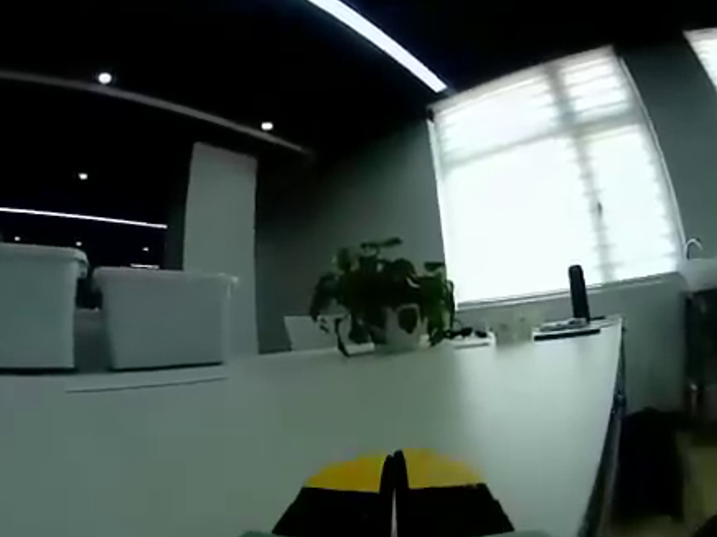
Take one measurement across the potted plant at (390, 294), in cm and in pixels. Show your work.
Physical size ≈ 40.1 cm
Opposite edges: (312, 303), (451, 287)
Apparent size = √((451 − 312)² + (303 − 287)²) = 140 px
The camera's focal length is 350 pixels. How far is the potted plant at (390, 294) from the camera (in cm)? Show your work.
Depth = focal length × physical size / apparent size = 350 × 40.1 / 140 = 100.2 cm
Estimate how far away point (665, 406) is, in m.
1.52
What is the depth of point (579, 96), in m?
2.03
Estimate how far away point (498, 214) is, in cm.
236.8
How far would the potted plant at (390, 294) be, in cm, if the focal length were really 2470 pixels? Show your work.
Depth = focal length × physical size / apparent size = 2470 × 40.1 / 140 = 707.5 cm
